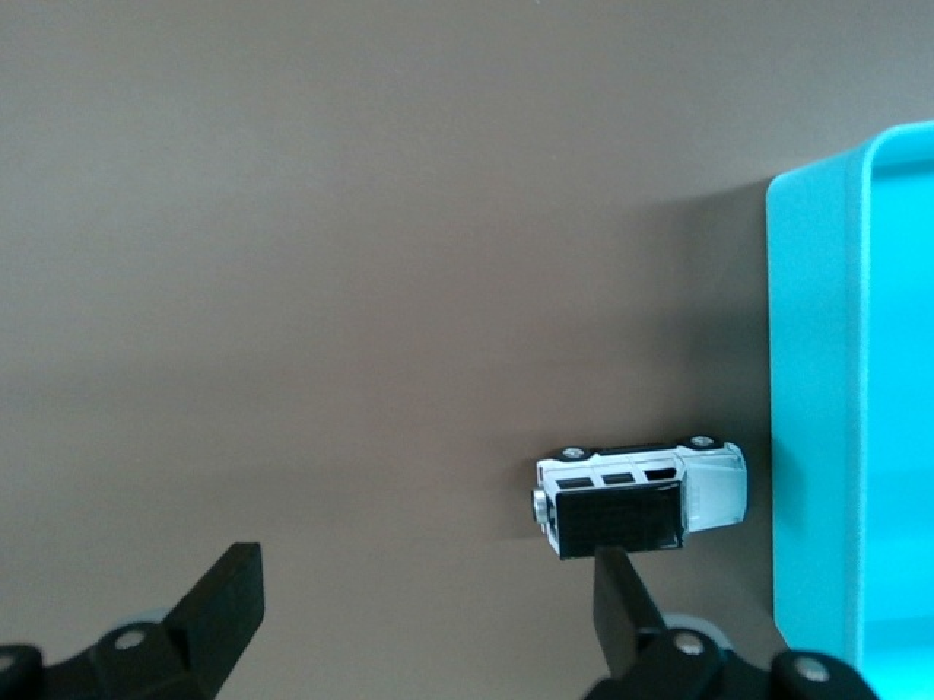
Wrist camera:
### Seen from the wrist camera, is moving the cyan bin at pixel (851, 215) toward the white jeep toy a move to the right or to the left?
left

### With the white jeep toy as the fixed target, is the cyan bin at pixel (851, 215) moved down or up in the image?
down

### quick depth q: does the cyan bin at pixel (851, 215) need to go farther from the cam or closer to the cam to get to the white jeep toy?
farther

